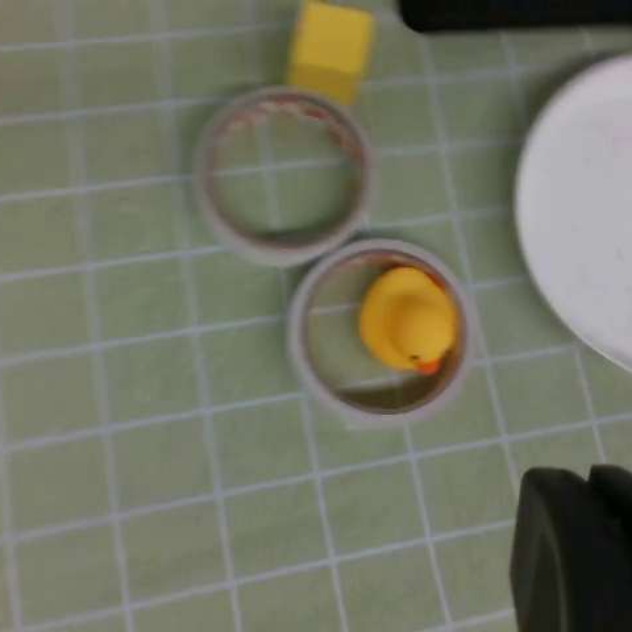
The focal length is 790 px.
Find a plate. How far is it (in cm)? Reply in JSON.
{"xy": [619, 224], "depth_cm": 43.5}
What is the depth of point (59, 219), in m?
0.407
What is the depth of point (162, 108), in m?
0.427
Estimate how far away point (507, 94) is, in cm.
44.7
